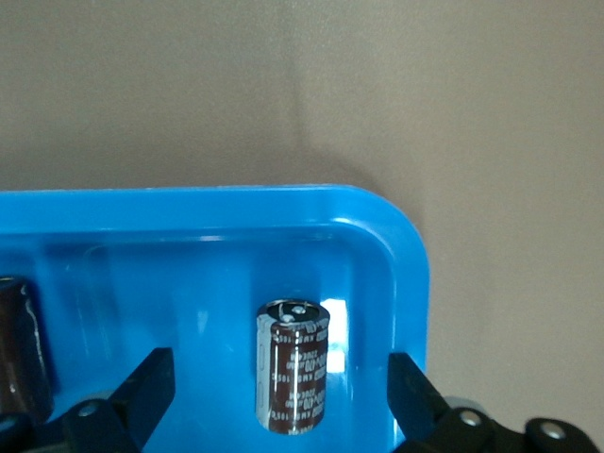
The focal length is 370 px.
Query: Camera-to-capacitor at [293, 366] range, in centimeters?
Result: about 13.6 cm
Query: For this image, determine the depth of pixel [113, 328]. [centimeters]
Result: about 16.1 cm
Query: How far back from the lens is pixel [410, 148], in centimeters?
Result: about 15.6 cm
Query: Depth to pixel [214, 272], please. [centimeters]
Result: about 15.9 cm
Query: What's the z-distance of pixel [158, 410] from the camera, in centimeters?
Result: about 13.5 cm
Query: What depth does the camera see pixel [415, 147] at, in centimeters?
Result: about 15.6 cm
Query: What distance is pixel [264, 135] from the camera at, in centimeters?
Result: about 15.2 cm
